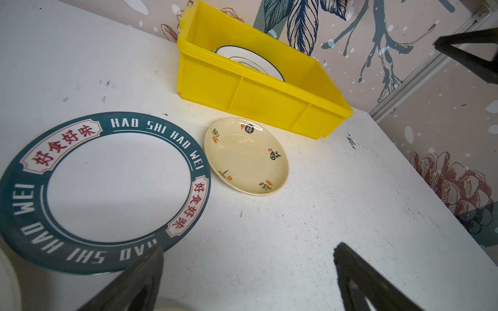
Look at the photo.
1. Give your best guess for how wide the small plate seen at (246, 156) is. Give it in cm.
The small plate seen at (246, 156): about 14.8 cm.
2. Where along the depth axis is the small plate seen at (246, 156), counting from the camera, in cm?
About 30.5 cm.
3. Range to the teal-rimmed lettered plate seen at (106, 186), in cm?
I'd say 18.8 cm.
